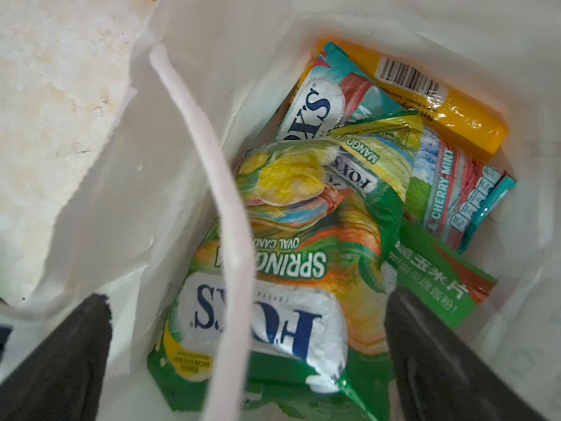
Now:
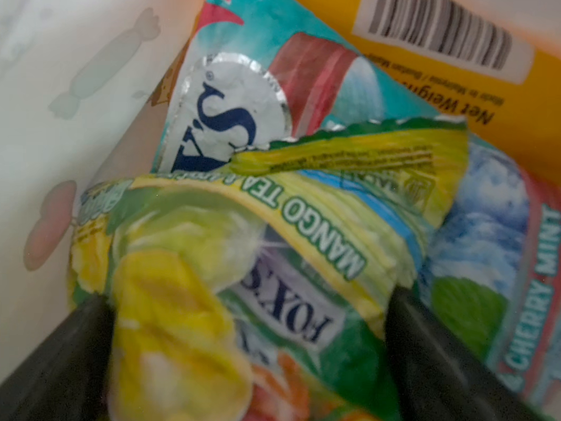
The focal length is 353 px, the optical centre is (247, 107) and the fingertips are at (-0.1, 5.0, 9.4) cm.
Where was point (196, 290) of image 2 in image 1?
[312, 164]
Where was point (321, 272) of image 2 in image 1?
[363, 162]
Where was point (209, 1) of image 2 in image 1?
[319, 57]
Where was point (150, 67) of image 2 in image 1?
[288, 84]
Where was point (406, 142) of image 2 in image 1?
[398, 121]
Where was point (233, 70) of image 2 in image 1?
[323, 84]
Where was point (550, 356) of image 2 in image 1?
[449, 214]
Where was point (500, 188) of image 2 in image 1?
[427, 138]
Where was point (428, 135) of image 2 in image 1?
[406, 118]
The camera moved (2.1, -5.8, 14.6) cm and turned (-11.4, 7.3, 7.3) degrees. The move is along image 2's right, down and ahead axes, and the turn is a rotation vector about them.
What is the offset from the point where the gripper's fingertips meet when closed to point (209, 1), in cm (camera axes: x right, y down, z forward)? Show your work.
In image 1: (319, 57)
Lens distortion: small
With the camera's turn undone = (319, 57) rotated by (11.4, -7.3, -7.3) degrees = (264, -22)
Shift in x = 264 - 209 = 55 px
Pixels from centre = 264 - 247 = 17 px
Depth = (focal length × move right - pixels from centre × move ahead) / shift = (353 × 2.1 - 17 × 14.6) / 55 = (741.3 - 248.2) / 55 = 493.1 / 55 = 9.0 cm
Right of the camera ≈ -0.9 cm
Down from the camera ≈ -2.5 cm
From the fingertips = (right, down, depth) - fingertips = (-0.9, -2.5, 9.0) - (-0.1, 5.0, 9.4) = (-0.8, -7.5, -0.4) cm
Is that point where the fingertips would close? no
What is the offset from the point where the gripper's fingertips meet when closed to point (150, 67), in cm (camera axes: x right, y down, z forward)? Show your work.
In image 1: (288, 84)
Lens distortion: small
With the camera's turn undone = (288, 84) rotated by (11.4, -7.3, -7.3) degrees = (236, 10)
Shift in x = 236 - 150 = 86 px
Pixels from centre = 236 - 247 = -11 px
Depth = (focal length × move right - pixels from centre × move ahead) / shift = (353 × 2.1 - (-11) × 14.6) / 86 = (741.3 - (-160.6)) / 86 = 901.9 / 86 = 10.5 cm
Right of the camera = (x - centre x) × depth / focal length = (150 - 247) × 10.5 / 353 = -2.9 cm
Down from the camera = (y - centre y) × depth / focal length = (67 - 107) × 10.5 / 353 = -1.2 cm
From the fingertips = (right, down, depth) - fingertips = (-2.9, -1.2, 10.5) - (-0.1, 5.0, 9.4) = (-2.8, -6.2, 1.1) cm
Is that point where the fingertips would close? no
